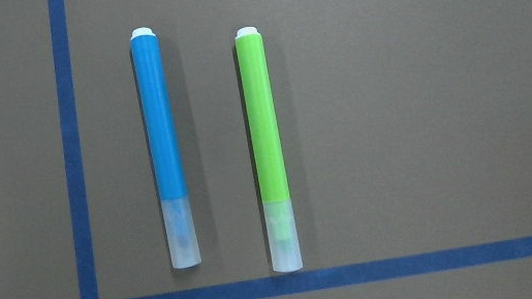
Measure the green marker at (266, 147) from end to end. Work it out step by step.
Real span ~ 13.3 cm
Edges: (245, 27), (288, 271)
Apparent span = sqrt((288 - 245)**2 + (271 - 27)**2) = 248 px
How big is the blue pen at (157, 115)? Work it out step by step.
Real span ~ 13.3 cm
Edges: (141, 28), (187, 267)
Apparent span = sqrt((187 - 141)**2 + (267 - 28)**2) = 243 px
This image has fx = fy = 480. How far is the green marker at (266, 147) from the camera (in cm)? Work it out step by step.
Depth = focal length * real span / apparent span = 480 * 13.3 / 248 = 25.7 cm
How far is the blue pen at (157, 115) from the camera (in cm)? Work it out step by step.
Depth = focal length * real span / apparent span = 480 * 13.3 / 243 = 26.3 cm
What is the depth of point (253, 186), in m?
0.266
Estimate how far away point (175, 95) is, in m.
0.279
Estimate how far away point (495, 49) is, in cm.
27.5
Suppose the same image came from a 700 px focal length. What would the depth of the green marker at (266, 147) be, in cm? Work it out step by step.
Depth = focal length * real span / apparent span = 700 * 13.3 / 248 = 37.5 cm
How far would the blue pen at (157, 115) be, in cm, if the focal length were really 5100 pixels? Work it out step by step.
Depth = focal length * real span / apparent span = 5100 * 13.3 / 243 = 279.1 cm
